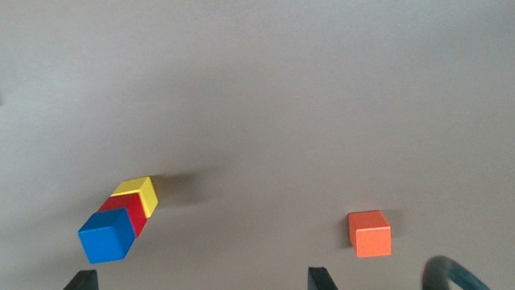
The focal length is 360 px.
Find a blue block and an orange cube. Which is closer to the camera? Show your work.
Blue block: at (107, 235), depth ≈ 44.3 cm
Orange cube: at (370, 232), depth ≈ 51.8 cm
Depths: 44.3 < 51.8
Closer: blue block
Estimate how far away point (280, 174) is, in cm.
55.2
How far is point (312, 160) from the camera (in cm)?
54.0
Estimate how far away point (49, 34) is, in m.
0.511
